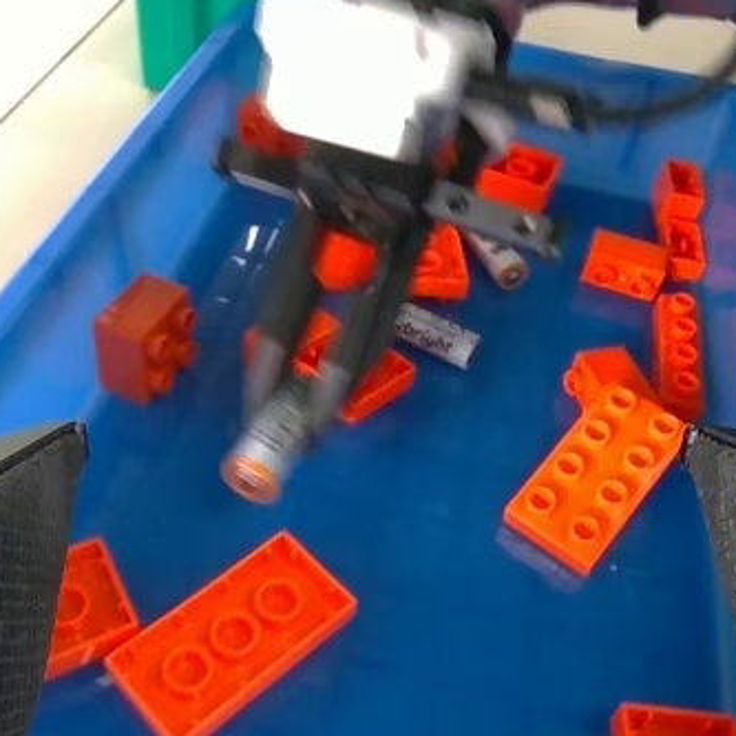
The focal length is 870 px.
(1) How wide must the gripper open to fit around the orange brick at (589, 487)? [cm] Answer in JSON.
Solution: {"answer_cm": 2.9}
(2) For the log: distance between the orange brick at (589, 487) and the battery at (436, 337)? [cm] Answer in JSON.
Solution: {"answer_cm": 7.8}
